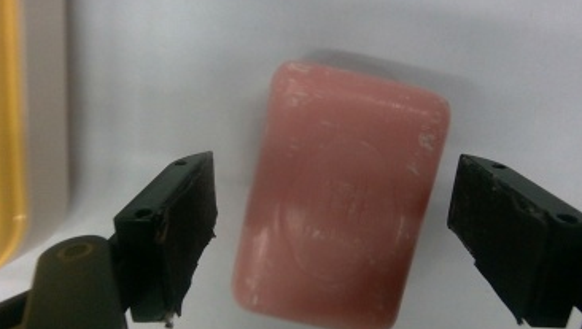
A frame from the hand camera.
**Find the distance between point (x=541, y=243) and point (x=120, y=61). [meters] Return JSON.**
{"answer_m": 0.132}

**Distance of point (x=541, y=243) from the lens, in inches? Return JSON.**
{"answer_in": 2.6}

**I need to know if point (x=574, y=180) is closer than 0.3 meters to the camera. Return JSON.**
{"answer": true}

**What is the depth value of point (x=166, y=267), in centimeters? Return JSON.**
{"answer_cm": 6.7}

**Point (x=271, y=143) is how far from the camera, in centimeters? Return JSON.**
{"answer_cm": 9.8}

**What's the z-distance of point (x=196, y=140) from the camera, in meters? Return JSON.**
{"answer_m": 0.126}

